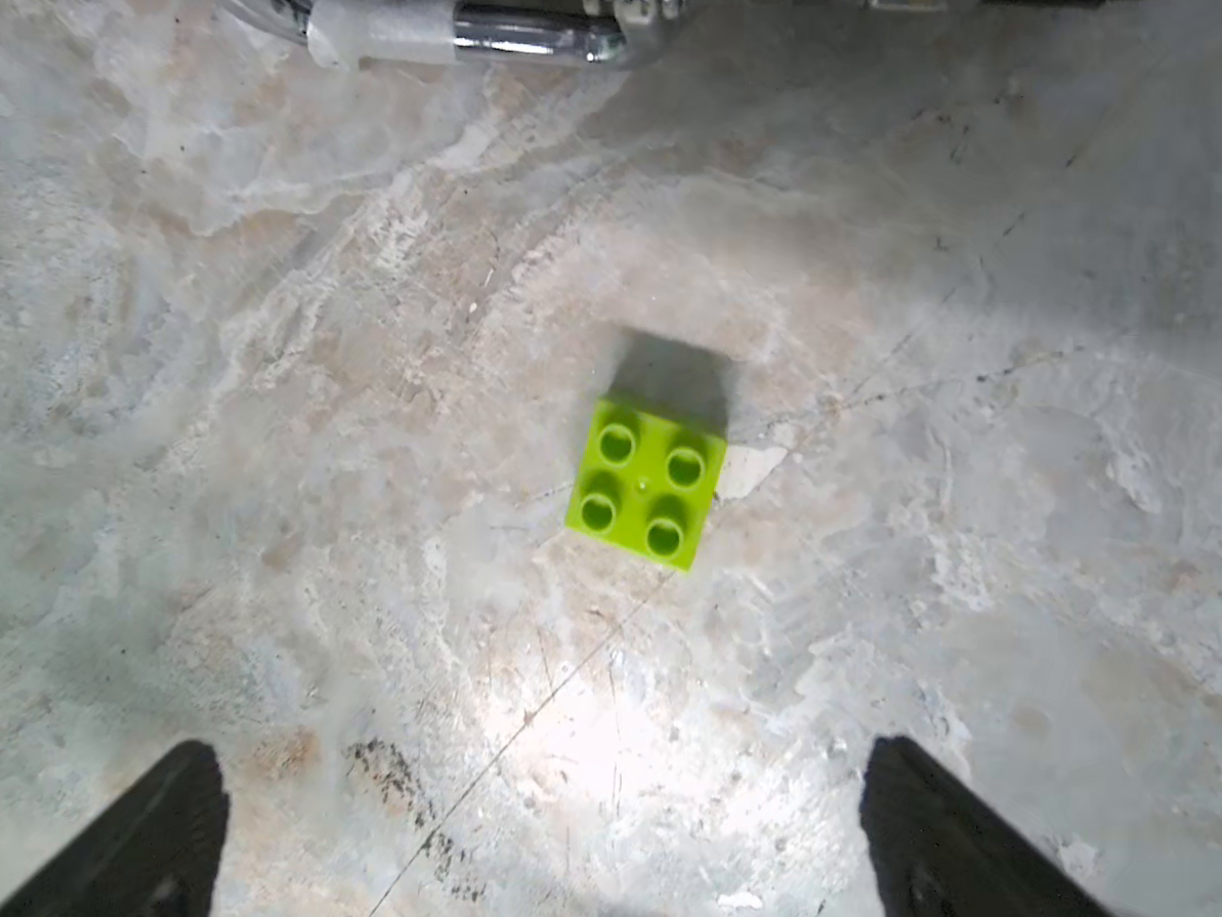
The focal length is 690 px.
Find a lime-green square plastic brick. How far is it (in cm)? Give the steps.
Location: (648, 471)
Edges: (625, 548), (665, 418)
Apparent size = √((665 − 625)² + (548 − 418)²) = 136 px
Real size ≈ 3.0 cm
Distance = focal length × real size / apparent size = 690 × 3.0 / 136 = 15.2 cm
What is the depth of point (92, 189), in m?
0.21
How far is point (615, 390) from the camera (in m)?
0.18
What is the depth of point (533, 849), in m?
0.20
